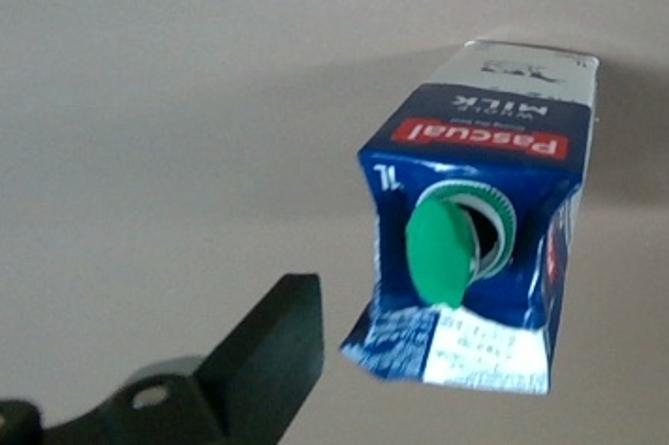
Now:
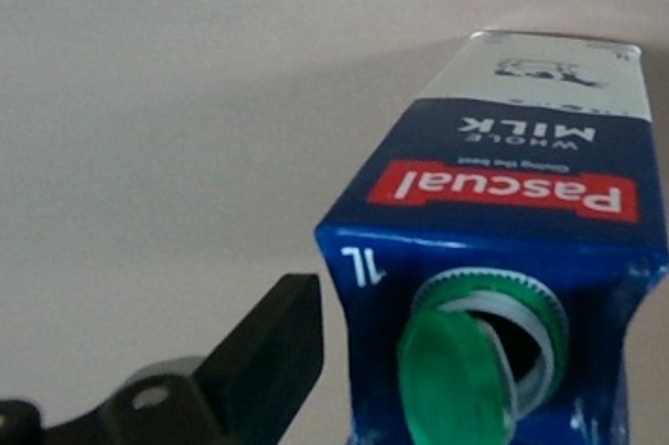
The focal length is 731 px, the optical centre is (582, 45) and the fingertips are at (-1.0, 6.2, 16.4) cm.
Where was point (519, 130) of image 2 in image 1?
[494, 105]
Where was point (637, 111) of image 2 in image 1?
[582, 99]
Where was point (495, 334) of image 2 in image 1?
[470, 217]
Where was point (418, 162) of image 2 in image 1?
[424, 119]
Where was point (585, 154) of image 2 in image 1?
[537, 121]
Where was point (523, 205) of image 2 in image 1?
[491, 146]
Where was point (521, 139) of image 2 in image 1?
[495, 111]
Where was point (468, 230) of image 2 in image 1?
[455, 157]
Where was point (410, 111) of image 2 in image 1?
[418, 90]
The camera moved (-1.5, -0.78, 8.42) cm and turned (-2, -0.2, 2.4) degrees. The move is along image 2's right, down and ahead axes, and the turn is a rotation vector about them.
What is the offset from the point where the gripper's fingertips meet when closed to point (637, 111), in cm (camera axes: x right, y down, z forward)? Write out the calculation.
Same point in image 1: (582, 99)
Lens distortion: small
Corrected for the turn = (582, 99) rotated by (2, 0.2, -2.4) degrees = (586, 73)
Disparity in x = 586 - 637 = -51 px
Pixels from centre = 586 - 582 = 4 px
Depth = (focal length * move right - pixels from centre * move ahead) / disparity = (731 * (-1.5) - 4 * 8.42) / (-51) = (-1096.5 - 33.68) / (-51) = -1130.18 / (-51) = 22.2 cm
Right of the camera = (x - centre x) * depth / focal length = (637 - 582) * 22.2 / 731 = 1.7 cm
Down from the camera = (y - centre y) * depth / focal length = (111 - 45) * 22.2 / 731 = 2.0 cm
Offset = (right, down, depth) - fingertips = (1.7, 2.0, 22.2) - (-1.0, 6.2, 16.4) = (2.7, -4.2, 5.8) cm
Between the fingers? no
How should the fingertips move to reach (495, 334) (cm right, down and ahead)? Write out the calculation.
Same point in image 1: (470, 217)
Lens distortion: small
Corrected for the turn = (470, 217) rotated by (2, 0.2, -2.4) degrees = (480, 195)
Disparity in y = 195 - 334 = -139 px
Pixels from centre = 195 - 45 = 150 px
Depth = (focal length * move down - pixels from centre * move ahead) / disparity = (731 * (-0.78) - 150 * 8.42) / (-139) = (-570.18 - 1263) / (-139) = -1833.18 / (-139) = 13.2 cm
Right of the camera = (x - centre x) * depth / focal length = (495 - 582) * 13.2 / 731 = -1.6 cm
Down from the camera = (y - centre y) * depth / focal length = (334 - 45) * 13.2 / 731 = 5.2 cm
Offset = (right, down, depth) - fingertips = (-1.6, 5.2, 13.2) - (-1.0, 6.2, 16.4) = (-0.6, -1.0, -3.2) cm
Between the fingers? maybe
